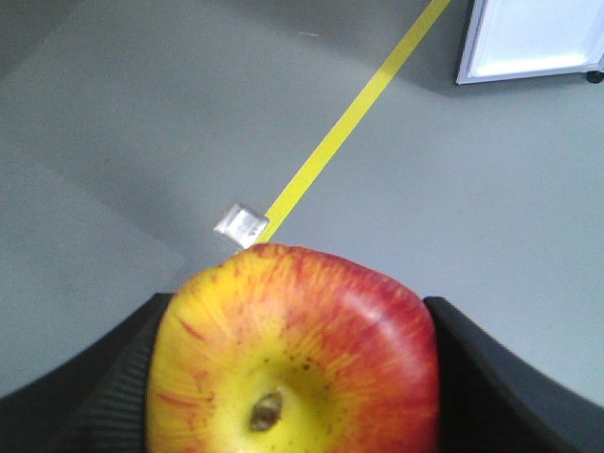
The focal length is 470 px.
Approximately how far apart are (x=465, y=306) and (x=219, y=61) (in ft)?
3.530

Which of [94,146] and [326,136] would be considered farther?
[94,146]

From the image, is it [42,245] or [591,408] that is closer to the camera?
[591,408]

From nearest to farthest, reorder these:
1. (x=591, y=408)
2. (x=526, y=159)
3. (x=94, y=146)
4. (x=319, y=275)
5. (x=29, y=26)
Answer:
1. (x=591, y=408)
2. (x=319, y=275)
3. (x=526, y=159)
4. (x=94, y=146)
5. (x=29, y=26)

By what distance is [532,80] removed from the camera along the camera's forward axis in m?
1.338

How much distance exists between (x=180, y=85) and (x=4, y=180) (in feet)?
1.990

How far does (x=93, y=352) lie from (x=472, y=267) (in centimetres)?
112.6

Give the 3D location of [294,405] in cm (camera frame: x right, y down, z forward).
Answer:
(-0.2, 3.8, 10.1)

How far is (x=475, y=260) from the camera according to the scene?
113.0cm

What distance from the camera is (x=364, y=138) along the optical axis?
1.329 metres

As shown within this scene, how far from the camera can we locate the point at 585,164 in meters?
1.203

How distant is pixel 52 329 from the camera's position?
1197 millimetres

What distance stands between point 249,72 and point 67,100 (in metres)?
0.615

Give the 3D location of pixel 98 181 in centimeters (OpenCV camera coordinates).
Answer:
(-59.5, -13.2, 138.6)

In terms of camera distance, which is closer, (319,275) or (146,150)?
(319,275)

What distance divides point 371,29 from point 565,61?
586 millimetres

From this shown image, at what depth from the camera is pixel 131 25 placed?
1686 millimetres

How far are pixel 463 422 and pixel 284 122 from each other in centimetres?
134.6

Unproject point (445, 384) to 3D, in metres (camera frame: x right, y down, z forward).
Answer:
(0.031, 0.035, 0.105)

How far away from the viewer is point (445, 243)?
1159 millimetres

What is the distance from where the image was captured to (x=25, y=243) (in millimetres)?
1321

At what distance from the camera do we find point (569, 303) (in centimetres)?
106.1

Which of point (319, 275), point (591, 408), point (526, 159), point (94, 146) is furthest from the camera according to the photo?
point (94, 146)
